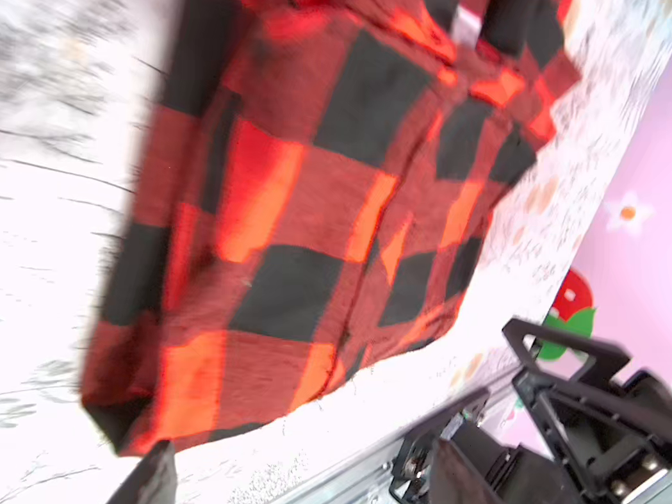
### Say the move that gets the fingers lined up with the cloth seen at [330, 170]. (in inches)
0.4 in to the right, then 1.3 in up

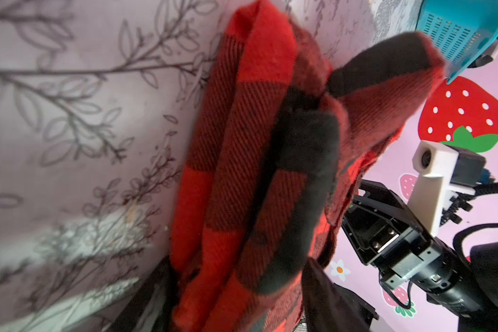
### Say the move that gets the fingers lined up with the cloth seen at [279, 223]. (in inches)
0.4 in to the right, then 1.5 in up

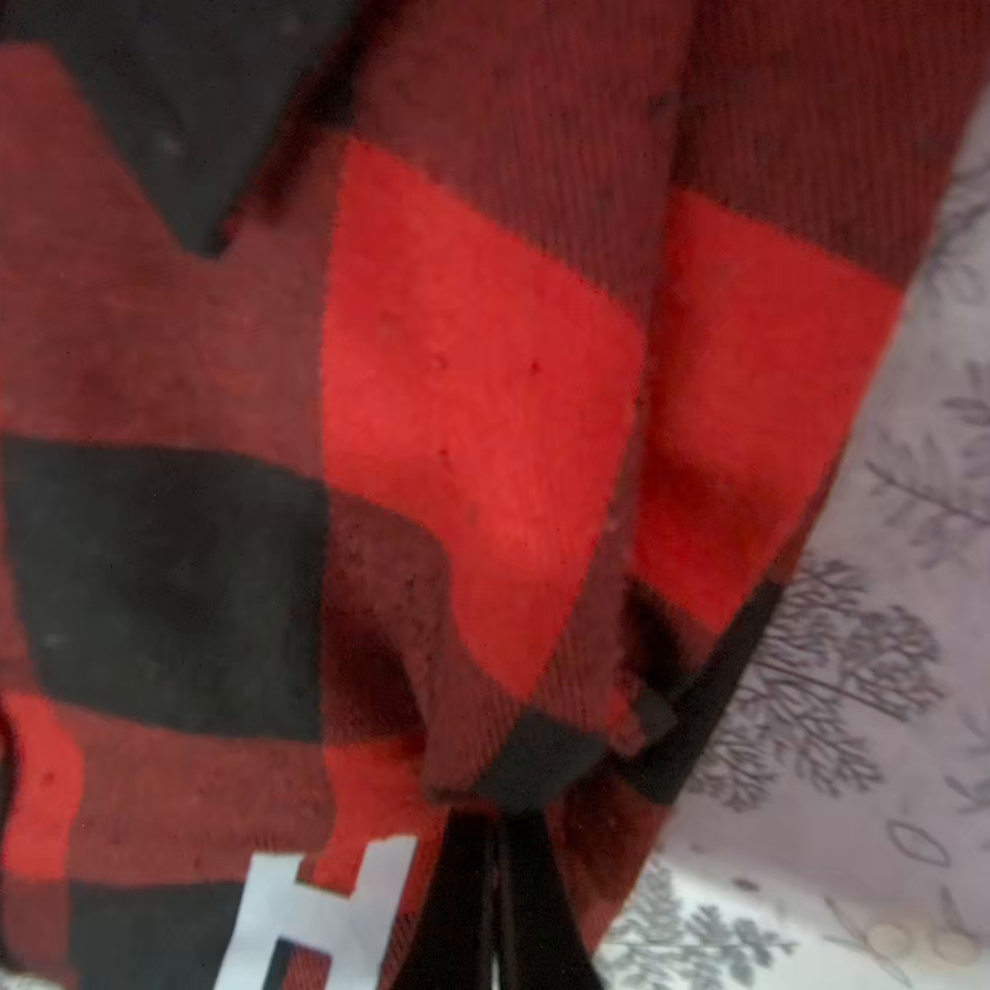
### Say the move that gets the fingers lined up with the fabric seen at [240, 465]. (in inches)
1.3 in to the left, then 2.2 in up

